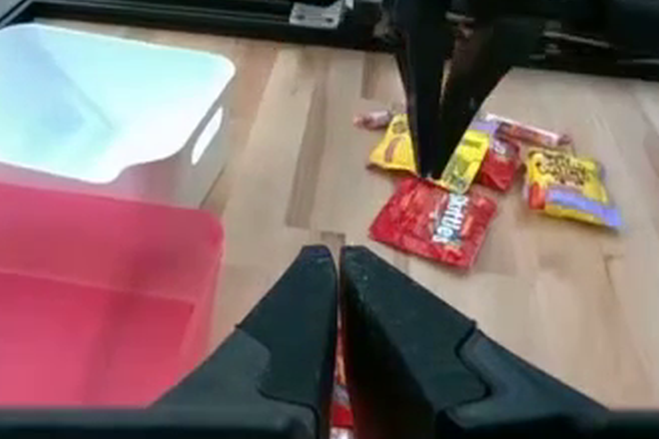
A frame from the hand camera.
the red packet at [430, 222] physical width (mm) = 71
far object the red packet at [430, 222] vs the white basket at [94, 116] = white basket
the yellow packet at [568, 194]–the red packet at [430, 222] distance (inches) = 4.3
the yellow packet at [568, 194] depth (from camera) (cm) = 47.3
